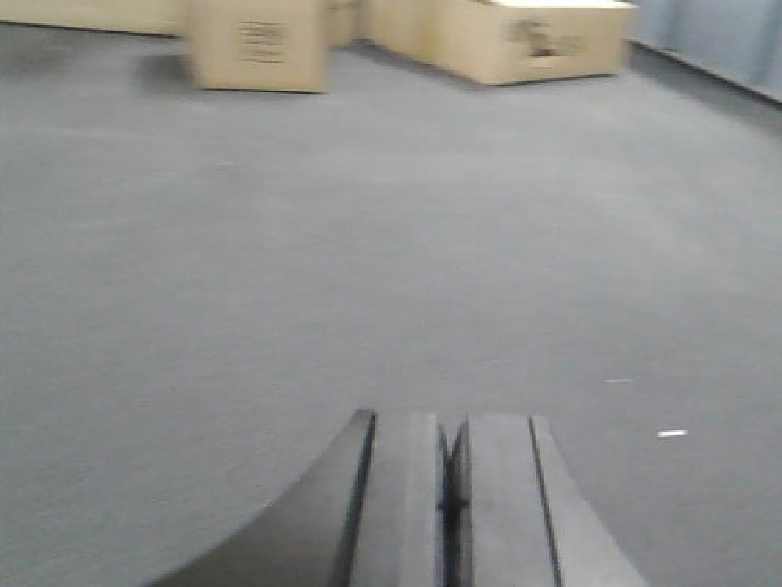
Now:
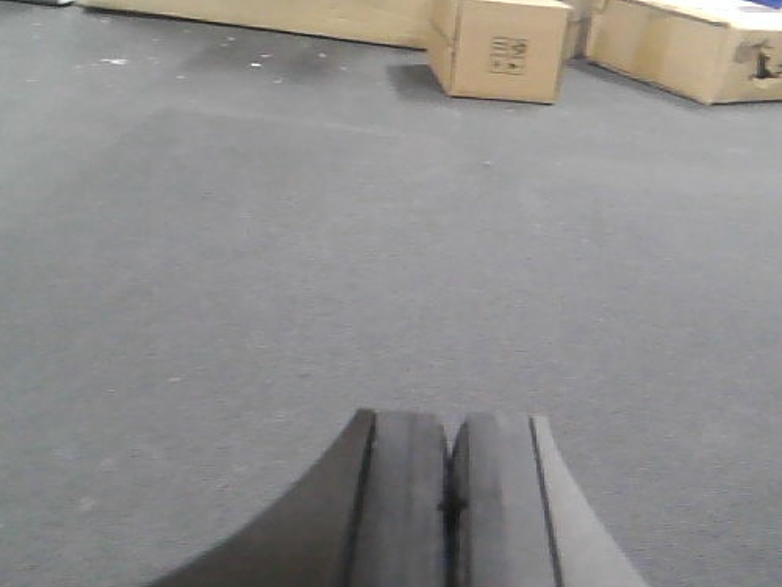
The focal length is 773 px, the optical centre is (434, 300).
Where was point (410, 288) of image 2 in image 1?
[96, 329]
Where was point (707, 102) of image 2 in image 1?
[485, 84]
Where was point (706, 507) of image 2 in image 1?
hidden
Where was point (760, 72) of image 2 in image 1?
[536, 51]
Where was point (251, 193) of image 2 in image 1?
out of view
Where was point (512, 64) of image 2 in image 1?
[267, 52]
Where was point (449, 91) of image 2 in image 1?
[202, 84]
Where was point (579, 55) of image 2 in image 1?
[358, 38]
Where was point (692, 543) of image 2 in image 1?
out of view
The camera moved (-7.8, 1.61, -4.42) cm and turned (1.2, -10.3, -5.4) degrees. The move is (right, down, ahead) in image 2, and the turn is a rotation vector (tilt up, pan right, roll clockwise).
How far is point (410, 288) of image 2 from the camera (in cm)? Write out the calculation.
Same point in image 1: (96, 329)
Lens distortion: small
Corrected for the turn = (96, 329) rotated by (-1.2, 10.3, 5.4) degrees = (249, 319)
Shift in x = 249 - 410 = -161 px
Pixels from centre = 249 - 434 = -185 px
Depth = (focal length * move right - pixels from centre * move ahead) / shift = (773 * (-7.8) - (-185) * (-4.42)) / (-161) = (-6029.4 - 817.7) / (-161) = -6847.1 / (-161) = 42.5 cm
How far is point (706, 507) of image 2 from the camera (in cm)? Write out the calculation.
Same point in image 1: hidden, so can't triangulate
Depth by eye: about 30.3 cm
